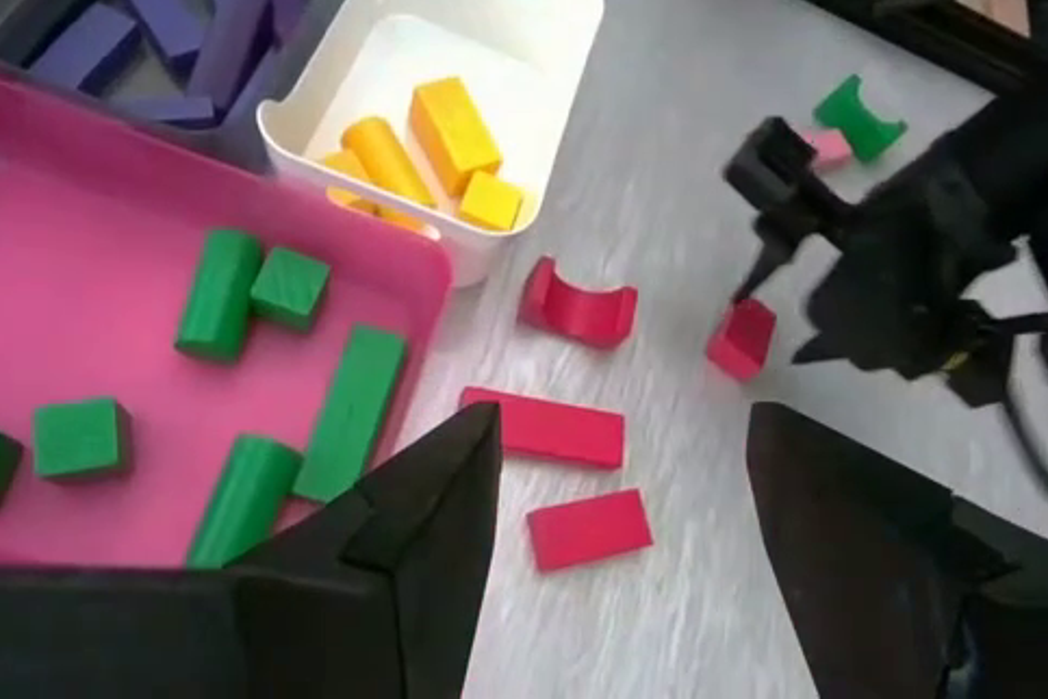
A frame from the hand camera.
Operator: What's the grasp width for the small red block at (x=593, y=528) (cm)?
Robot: I'd say 3.0 centimetres.
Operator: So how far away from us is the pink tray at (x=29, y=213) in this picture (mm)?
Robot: It's about 343 millimetres away.
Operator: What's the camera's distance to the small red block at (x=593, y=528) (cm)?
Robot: Maybe 35.8 centimetres.
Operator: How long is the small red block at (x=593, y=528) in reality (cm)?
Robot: About 6.3 centimetres, I think.
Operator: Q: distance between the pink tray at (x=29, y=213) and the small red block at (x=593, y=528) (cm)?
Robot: That's roughly 32.2 centimetres.
